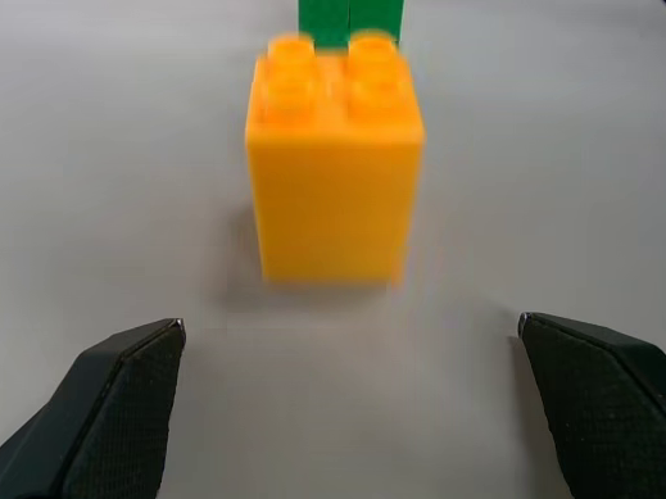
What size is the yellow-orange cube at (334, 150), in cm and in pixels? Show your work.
Physical span ≈ 4.8 cm
Endpoints: (334, 53), (334, 281)
Apparent span = 281 − 53 = 228 px
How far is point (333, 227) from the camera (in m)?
0.10
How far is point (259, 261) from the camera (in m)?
0.12
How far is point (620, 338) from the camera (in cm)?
7.5
